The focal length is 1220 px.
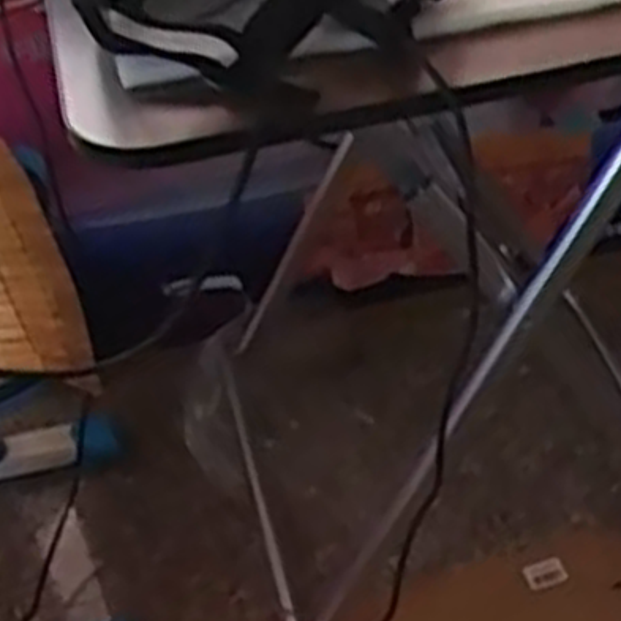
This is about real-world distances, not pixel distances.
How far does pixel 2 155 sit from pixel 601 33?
2.227 feet

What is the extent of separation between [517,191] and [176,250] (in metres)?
0.413

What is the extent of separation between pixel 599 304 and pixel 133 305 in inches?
22.69

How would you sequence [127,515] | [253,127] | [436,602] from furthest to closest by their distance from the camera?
[127,515]
[436,602]
[253,127]

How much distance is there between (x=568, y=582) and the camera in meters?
1.259

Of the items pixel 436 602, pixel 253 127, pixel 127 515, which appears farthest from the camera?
pixel 127 515

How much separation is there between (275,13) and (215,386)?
0.815 meters

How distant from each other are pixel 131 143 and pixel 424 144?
0.561m

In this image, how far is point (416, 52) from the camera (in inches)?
28.57

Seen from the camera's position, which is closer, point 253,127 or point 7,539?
point 253,127

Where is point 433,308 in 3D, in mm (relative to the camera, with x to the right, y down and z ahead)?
(157, -2, 1554)

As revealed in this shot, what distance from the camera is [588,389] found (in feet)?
4.715

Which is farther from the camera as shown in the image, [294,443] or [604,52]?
[294,443]

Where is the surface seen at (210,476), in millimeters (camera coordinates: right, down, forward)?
(-112, 189, 1390)

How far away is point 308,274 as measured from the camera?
1.464m

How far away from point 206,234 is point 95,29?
0.683 m

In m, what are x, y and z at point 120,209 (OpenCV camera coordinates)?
(-0.212, -0.113, 1.407)

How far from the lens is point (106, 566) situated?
135.0 cm

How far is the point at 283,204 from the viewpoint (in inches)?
57.19

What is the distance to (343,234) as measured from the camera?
1435 mm

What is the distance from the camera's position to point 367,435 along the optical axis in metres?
1.385

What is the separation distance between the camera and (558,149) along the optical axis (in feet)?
4.780
